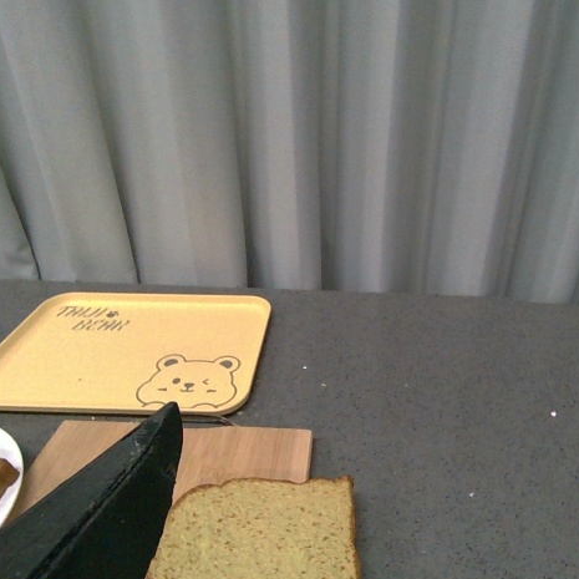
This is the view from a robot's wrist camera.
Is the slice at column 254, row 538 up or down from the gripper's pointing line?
Down

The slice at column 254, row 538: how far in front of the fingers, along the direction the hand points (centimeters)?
Approximately 14.7 centimeters

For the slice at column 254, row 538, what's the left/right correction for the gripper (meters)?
0.067 meters left

